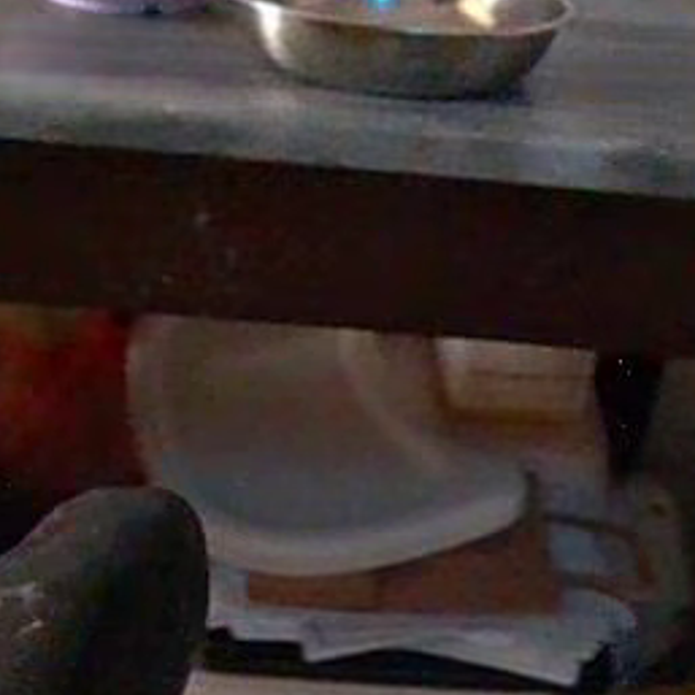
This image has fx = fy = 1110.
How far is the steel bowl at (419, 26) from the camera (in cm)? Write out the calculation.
Physical size: about 11.7 cm
Opposite edges: (242, 14), (555, 36)
Size in the image = sqrt((555 - 242)^2 + (36 - 14)^2) = 314 px
Distance = focal length * physical size / size in the image = 1110 * 11.7 / 314 = 41.4 cm
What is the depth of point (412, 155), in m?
0.396
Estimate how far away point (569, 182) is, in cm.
40.6
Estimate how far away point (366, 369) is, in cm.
103.9
